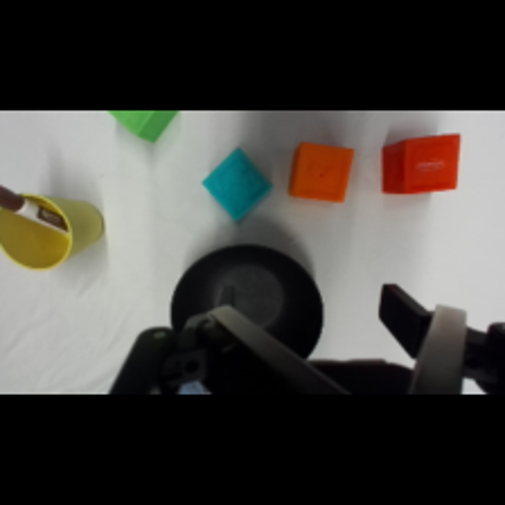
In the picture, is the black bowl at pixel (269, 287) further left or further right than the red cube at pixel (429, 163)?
left
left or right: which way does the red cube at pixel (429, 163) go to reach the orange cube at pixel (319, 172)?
left
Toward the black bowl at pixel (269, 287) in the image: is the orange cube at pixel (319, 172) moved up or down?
down
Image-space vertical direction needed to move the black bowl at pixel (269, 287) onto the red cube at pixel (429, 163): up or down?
up
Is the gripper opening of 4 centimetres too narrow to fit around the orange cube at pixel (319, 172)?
Yes
